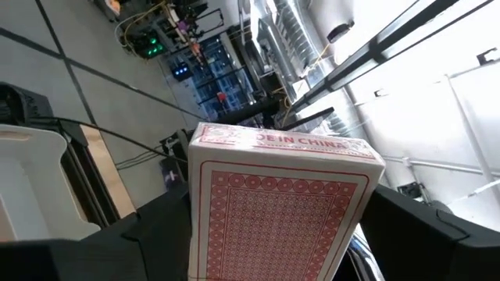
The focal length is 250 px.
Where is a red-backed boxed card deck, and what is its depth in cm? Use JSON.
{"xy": [277, 204], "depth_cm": 9.1}
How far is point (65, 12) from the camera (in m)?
2.61
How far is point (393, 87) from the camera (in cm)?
342.4
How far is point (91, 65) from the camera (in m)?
2.63
